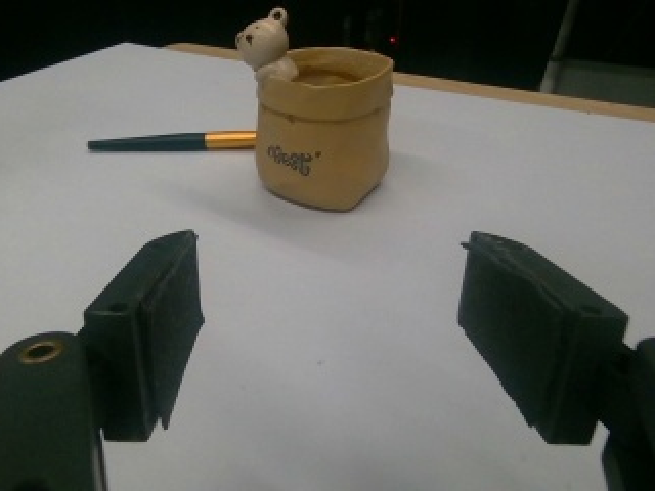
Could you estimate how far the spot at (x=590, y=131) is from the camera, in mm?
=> ~354 millimetres
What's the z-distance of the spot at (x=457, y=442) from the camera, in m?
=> ~0.157 metres
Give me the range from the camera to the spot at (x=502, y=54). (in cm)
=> ~162.6 centimetres
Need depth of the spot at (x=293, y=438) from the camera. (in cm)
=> ~15.7 centimetres
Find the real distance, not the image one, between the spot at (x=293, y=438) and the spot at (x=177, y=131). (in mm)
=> ~298 millimetres
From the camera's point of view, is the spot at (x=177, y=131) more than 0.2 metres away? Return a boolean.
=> true
